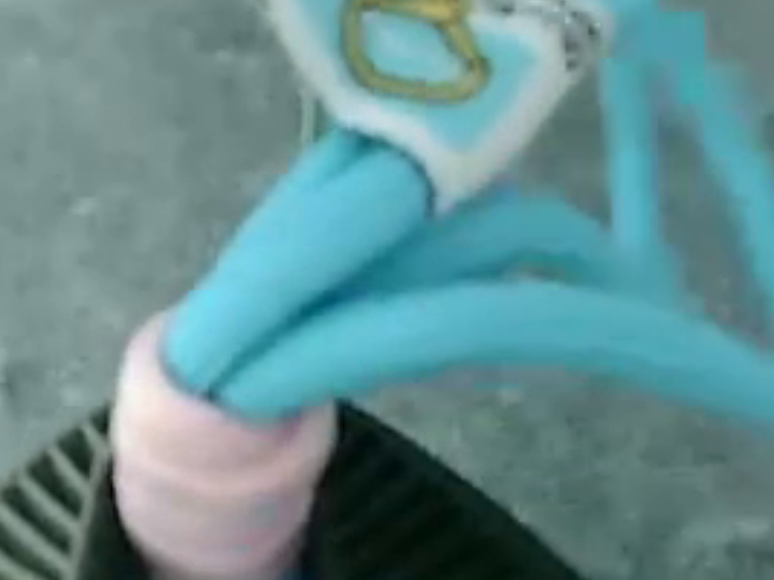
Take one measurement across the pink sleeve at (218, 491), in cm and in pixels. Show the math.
Real span ~ 1.6 cm
Opposite edges: (115, 457), (305, 520)
Span in the image = sqrt((305 - 115)**2 + (520 - 457)**2) = 200 px
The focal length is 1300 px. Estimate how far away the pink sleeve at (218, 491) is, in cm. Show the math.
Depth = focal length * real span / span in the image = 1300 * 1.6 / 200 = 10.4 cm
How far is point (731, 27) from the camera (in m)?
0.190
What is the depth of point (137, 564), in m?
0.110
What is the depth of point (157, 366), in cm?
10.1
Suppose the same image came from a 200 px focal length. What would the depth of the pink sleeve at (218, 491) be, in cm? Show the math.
Depth = focal length * real span / span in the image = 200 * 1.6 / 200 = 1.6 cm
